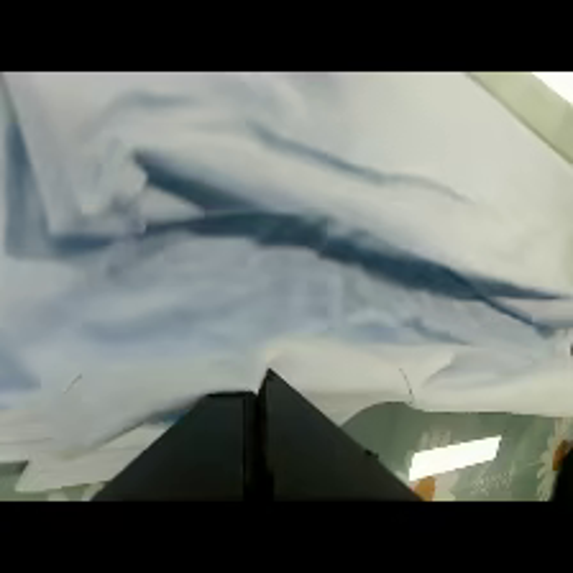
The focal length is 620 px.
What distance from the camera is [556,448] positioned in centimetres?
67.7

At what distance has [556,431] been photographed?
26.20 inches
